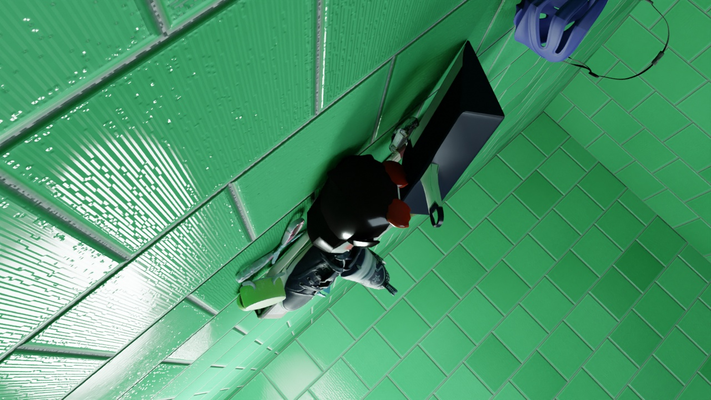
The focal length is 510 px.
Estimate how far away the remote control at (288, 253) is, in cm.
99.0
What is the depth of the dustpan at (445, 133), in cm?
78.2
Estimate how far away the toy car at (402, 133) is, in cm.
89.1
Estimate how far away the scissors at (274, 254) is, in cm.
90.0
